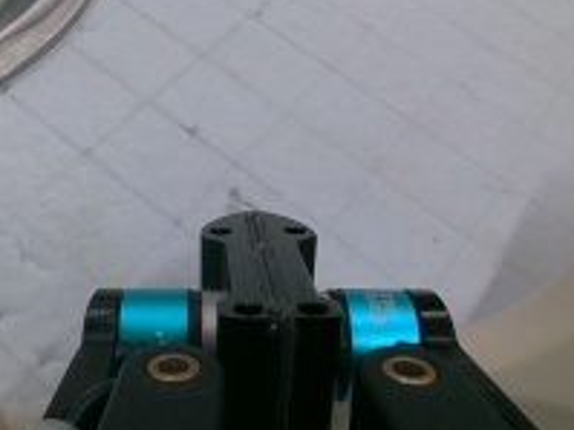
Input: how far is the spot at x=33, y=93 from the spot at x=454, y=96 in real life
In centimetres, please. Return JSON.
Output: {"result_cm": 9.9}
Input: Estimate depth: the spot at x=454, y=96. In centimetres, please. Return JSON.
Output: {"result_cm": 16.0}
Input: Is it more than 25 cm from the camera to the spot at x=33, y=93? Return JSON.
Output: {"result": false}
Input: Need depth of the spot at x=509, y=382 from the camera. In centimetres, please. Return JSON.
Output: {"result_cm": 10.2}
